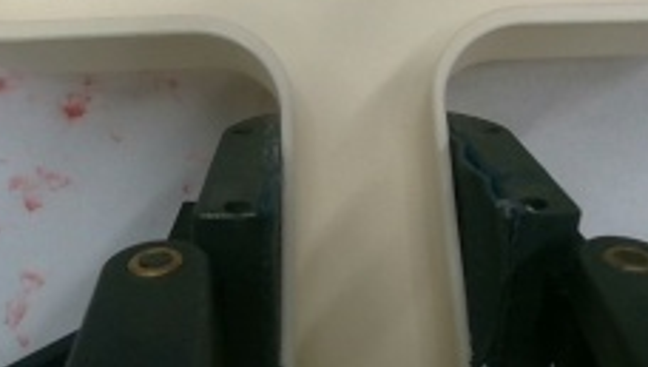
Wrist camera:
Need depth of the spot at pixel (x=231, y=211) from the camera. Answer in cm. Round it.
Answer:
7 cm
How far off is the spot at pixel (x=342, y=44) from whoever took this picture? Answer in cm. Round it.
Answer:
11 cm
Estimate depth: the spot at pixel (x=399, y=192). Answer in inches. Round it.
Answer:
4 in
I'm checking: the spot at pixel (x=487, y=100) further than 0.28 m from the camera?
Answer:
no
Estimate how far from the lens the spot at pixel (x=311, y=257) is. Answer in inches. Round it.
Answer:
4 in
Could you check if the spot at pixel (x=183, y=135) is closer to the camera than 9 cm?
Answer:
no
